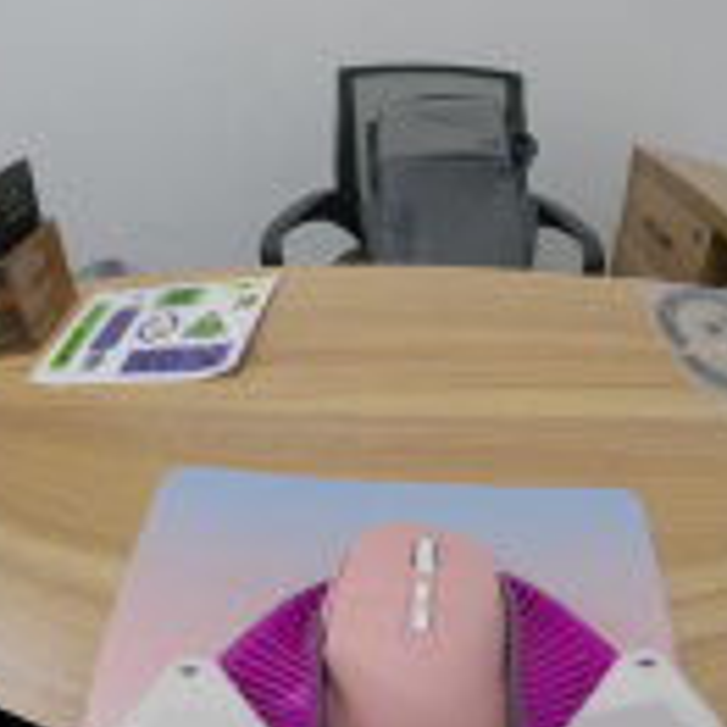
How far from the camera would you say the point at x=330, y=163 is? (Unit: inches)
57.9 inches.

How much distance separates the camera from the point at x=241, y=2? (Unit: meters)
1.154 meters.

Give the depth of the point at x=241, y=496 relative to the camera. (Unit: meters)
0.244 meters.

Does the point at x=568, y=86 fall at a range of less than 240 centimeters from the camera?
Yes.

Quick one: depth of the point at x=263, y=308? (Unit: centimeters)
39.6 centimeters.

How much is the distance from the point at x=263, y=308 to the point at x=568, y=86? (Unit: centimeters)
132.4 centimeters.

